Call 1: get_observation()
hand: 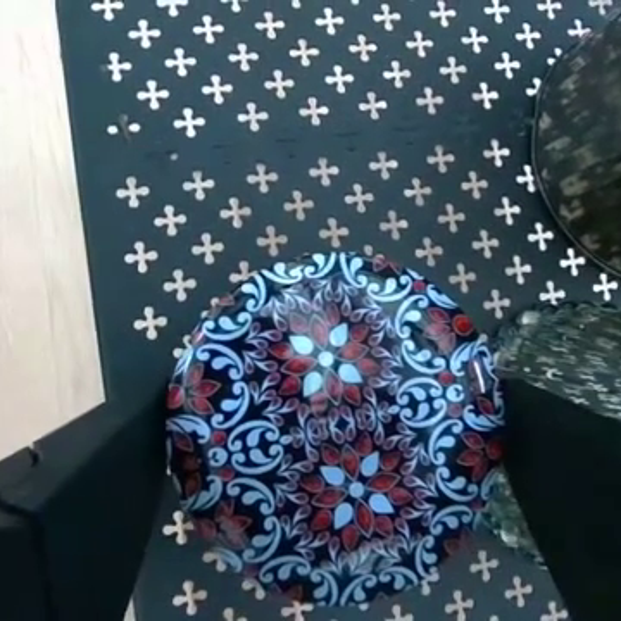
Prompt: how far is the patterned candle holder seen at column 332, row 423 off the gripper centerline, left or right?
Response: left by 0.3 cm

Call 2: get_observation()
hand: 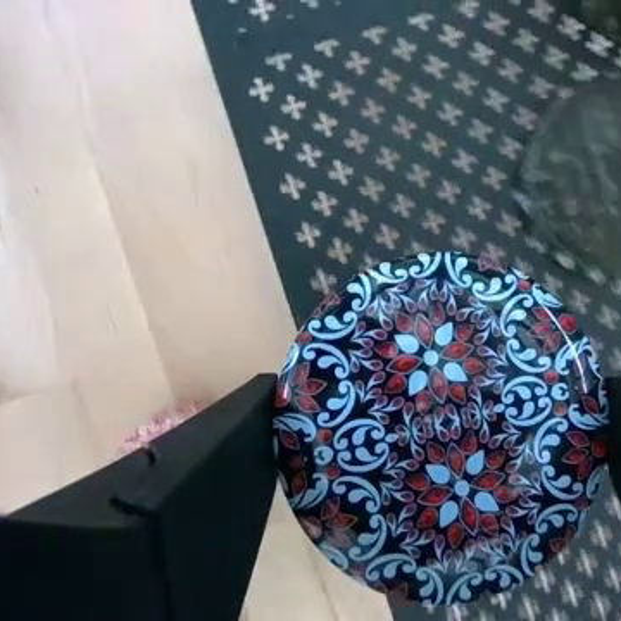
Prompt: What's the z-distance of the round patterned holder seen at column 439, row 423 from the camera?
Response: 9.6 cm

